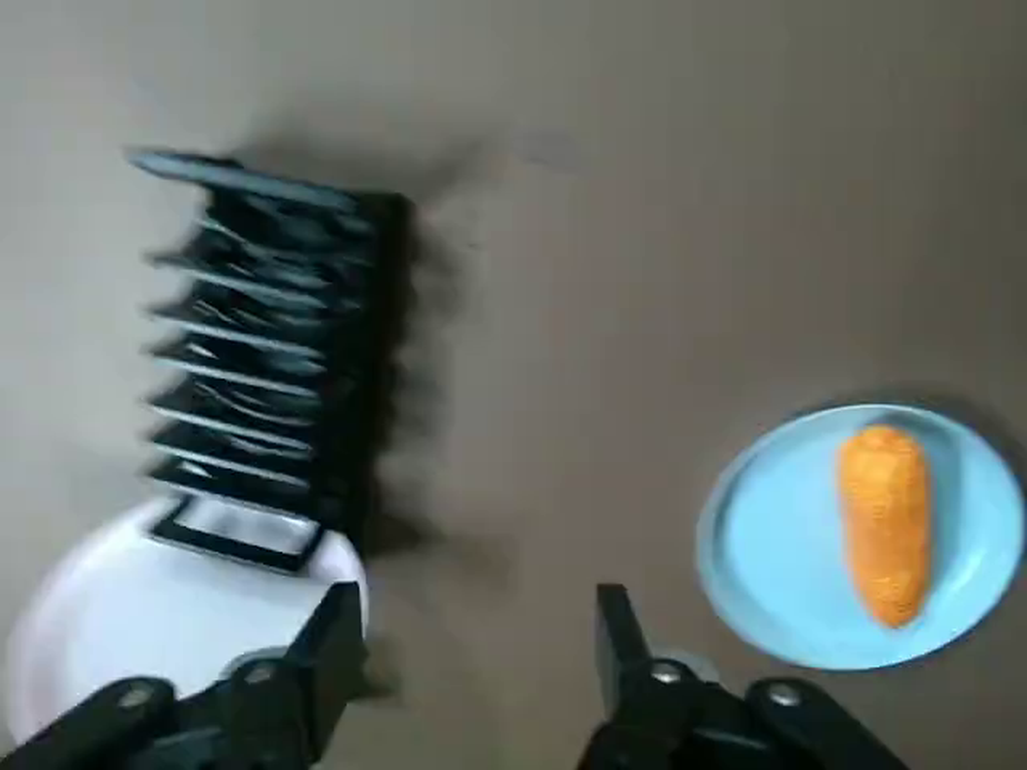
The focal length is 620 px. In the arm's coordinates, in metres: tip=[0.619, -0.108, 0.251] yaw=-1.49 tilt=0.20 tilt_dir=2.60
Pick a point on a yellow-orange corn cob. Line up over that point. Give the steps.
Yellow-orange corn cob: pixel (883, 464)
Spot straight below the gripper: (549, 368)
Gap right in the image ≈ 0.191 m
Gap up in the image ≈ -0.043 m
Image right, in the arm's axes = (cos(yaw), sin(yaw)) = (cos(-1.49), sin(-1.49)) = (0.081, -0.997)
Image up, in the arm's axes = (-sin(yaw), cos(yaw)) = (0.997, 0.081)
Move = gap right · image right + gap up · image up = 0.191 · (0.081, -0.997) + (-0.043) · (0.997, 0.081) = (-0.027, -0.194) m
Target = tip + move = (0.619, -0.108) + (-0.027, -0.194) = (0.592, -0.302) m
Distance to move = √((-0.027)² + (-0.194)²) = 0.196 m
Already lined up (within 0.02 m)? 0.196 ≥ 0.02, so no
